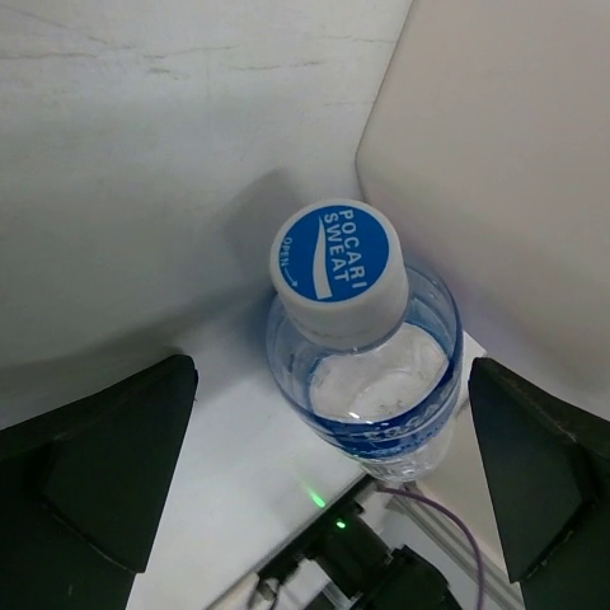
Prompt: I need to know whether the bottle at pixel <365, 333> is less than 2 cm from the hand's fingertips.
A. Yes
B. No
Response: B.

